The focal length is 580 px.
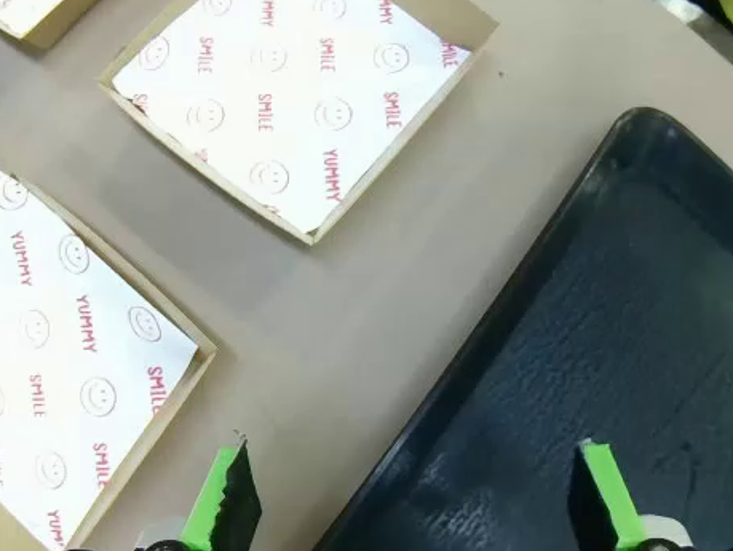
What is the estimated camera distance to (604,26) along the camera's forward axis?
0.978 ft

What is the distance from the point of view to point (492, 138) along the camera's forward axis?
27.5cm

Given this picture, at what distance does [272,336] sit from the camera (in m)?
0.249

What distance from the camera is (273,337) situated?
24.9 centimetres

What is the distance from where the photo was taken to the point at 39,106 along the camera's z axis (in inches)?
10.37

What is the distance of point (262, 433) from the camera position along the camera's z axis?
0.240m

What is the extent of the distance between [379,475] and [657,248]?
177 mm

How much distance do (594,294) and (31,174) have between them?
28.3cm

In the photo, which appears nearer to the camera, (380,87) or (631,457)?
(631,457)

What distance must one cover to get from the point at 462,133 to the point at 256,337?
137 millimetres

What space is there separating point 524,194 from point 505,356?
0.080 m

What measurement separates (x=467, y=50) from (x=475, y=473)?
8.22 inches

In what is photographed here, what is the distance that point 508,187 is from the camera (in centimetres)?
27.1

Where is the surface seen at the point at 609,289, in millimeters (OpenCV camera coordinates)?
(115, 6, 259)

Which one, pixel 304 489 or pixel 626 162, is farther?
pixel 626 162

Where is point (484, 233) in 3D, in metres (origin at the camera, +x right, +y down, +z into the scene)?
(0.055, -0.020, 0.265)

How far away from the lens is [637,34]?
0.300 m

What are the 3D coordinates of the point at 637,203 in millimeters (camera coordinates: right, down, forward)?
(137, -38, 271)

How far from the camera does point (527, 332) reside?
0.252 meters

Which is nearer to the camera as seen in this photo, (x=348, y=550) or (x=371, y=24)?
(x=348, y=550)

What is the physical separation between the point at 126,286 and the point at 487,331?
159mm
